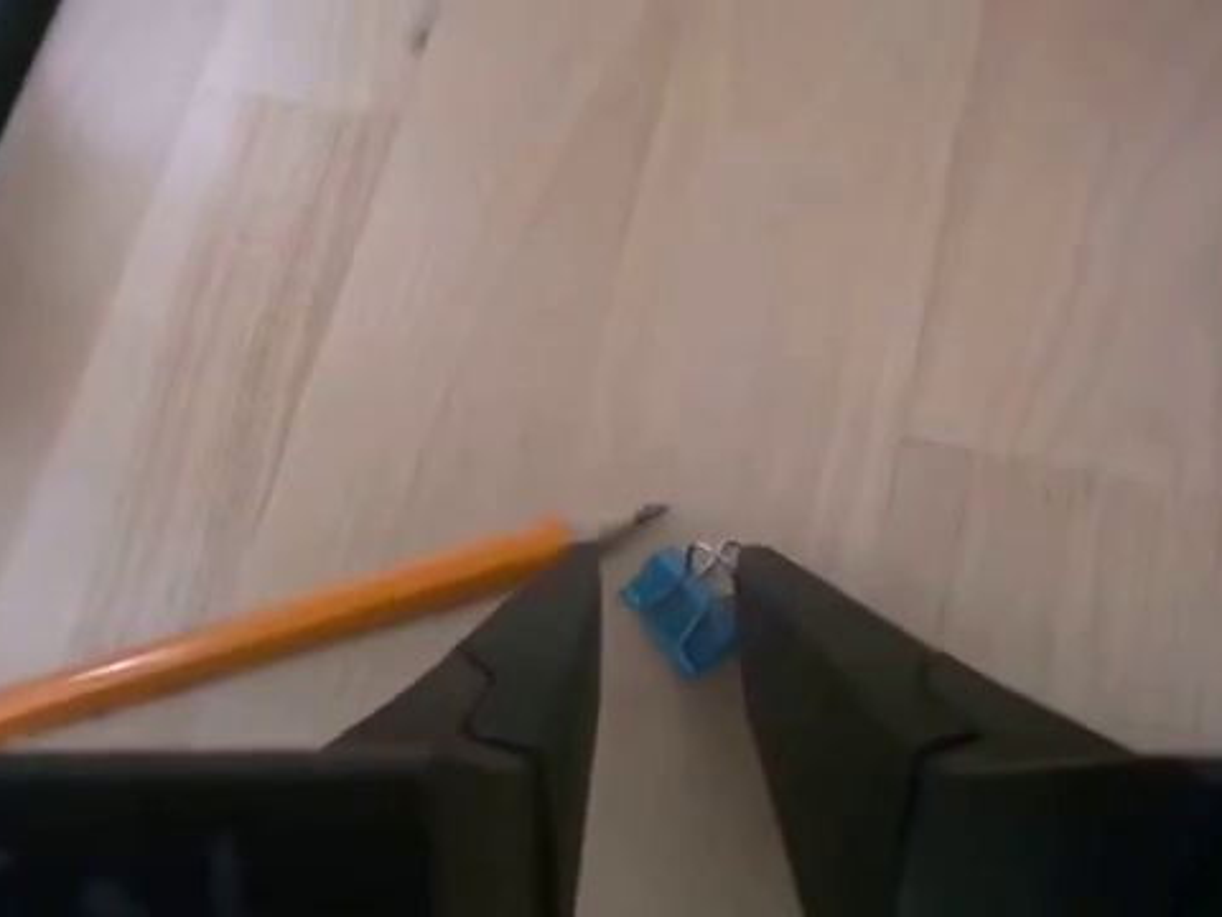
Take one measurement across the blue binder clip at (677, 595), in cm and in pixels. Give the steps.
True size: about 1.7 cm
Edges: (675, 670), (679, 546)
Size in pixels = sqrt((679 - 675)^2 + (670 - 546)^2) = 124 px
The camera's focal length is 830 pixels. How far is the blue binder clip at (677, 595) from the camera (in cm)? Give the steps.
Distance = focal length * true size / size in pixels = 830 * 1.7 / 124 = 11.4 cm
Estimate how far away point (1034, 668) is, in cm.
10.1
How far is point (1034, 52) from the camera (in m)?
0.12
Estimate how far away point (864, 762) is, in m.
0.07
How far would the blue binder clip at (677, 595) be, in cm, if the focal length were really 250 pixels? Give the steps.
Distance = focal length * true size / size in pixels = 250 * 1.7 / 124 = 3.4 cm
